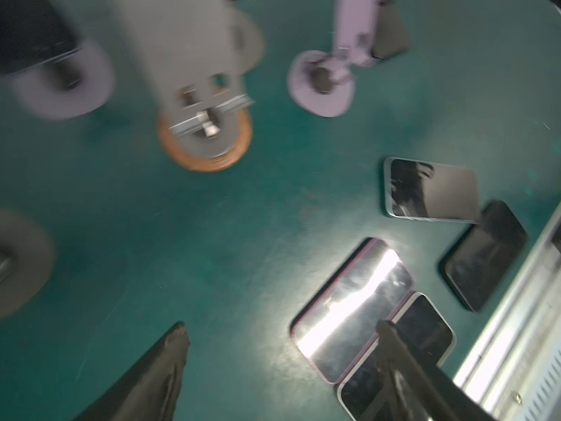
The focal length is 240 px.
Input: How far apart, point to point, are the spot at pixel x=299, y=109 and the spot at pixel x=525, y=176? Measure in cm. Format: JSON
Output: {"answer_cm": 36.6}
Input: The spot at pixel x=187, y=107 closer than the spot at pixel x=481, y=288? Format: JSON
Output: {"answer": true}
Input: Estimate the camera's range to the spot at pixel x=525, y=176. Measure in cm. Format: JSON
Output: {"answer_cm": 35.7}
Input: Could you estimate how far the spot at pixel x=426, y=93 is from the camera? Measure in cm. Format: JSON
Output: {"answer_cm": 33.9}
